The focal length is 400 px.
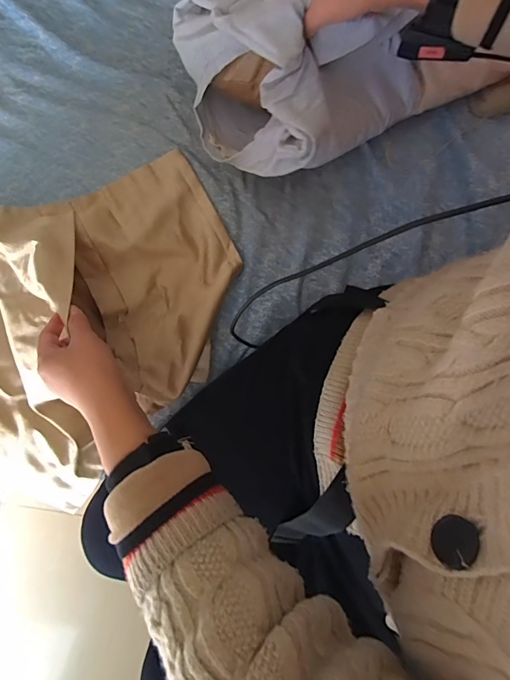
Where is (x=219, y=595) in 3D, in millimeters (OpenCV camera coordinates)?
(-26, 152, 264)

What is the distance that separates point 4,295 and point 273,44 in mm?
455

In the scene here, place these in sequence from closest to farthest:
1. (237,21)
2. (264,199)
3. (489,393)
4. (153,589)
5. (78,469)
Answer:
1. (489,393)
2. (153,589)
3. (237,21)
4. (78,469)
5. (264,199)

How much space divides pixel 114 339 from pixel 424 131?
578 mm

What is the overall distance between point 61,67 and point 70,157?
15.5 centimetres

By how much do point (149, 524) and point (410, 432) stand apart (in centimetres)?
18.1

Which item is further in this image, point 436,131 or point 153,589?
point 436,131

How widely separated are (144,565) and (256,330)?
357mm

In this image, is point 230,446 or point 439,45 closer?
point 439,45

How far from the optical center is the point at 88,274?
1.807 ft

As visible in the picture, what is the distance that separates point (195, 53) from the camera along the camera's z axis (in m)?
0.448

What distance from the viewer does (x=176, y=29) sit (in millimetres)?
452

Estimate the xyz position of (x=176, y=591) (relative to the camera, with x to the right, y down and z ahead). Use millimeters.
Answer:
(-53, 153, 266)

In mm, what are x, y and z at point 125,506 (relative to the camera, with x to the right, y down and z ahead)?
(-95, 115, 289)

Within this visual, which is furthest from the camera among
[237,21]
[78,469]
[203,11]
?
[78,469]

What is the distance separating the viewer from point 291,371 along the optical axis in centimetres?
50.3

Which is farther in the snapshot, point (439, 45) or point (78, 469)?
point (78, 469)

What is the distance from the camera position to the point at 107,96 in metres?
0.562

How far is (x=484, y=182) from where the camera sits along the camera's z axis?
61.7 cm

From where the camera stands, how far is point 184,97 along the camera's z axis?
58.6 centimetres

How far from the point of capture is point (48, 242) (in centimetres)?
46.1

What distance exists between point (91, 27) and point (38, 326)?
49.7 cm

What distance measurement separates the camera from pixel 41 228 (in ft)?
1.596
